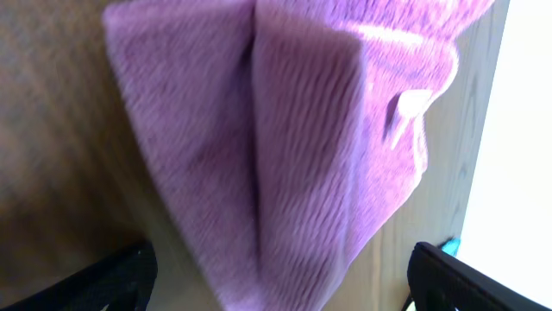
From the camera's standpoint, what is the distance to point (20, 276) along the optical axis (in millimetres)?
72

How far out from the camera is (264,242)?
0.333 feet

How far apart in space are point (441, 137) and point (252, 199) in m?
0.266

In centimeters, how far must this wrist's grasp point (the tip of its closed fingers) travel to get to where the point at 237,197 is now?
2.3

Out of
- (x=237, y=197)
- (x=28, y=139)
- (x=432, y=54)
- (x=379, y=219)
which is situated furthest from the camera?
(x=379, y=219)

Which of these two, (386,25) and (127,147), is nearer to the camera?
(127,147)

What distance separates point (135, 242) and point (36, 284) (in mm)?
25

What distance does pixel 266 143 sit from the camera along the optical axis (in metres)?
0.083

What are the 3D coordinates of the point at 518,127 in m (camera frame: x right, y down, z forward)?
(0.372, -0.044, 0.428)

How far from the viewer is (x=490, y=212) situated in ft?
1.731

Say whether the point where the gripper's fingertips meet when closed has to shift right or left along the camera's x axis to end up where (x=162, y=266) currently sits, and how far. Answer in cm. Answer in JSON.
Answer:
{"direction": "left", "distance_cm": 4.1}

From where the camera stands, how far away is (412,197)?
0.918 ft

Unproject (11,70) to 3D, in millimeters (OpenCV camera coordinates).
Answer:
(-58, -19, 61)

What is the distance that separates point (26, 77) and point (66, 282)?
0.156 feet

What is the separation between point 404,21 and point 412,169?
101mm

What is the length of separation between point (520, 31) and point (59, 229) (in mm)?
515

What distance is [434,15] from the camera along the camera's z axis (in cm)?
11.6

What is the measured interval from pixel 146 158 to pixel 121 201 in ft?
0.050

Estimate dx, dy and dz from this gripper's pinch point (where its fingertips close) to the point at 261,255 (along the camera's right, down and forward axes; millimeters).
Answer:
(-5, 4, 10)

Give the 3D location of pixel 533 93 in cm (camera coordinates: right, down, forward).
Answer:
(36.4, -8.9, 39.5)

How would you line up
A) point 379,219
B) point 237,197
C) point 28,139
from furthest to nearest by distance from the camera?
1. point 379,219
2. point 237,197
3. point 28,139

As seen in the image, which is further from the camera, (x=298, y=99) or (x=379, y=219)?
(x=379, y=219)

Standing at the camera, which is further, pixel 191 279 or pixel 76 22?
pixel 191 279

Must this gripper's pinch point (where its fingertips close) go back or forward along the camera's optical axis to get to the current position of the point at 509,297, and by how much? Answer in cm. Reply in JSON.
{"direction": "back", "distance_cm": 3.5}

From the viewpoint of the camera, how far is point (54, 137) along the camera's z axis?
69mm

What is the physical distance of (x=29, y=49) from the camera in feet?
0.203

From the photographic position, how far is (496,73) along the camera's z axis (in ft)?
1.332
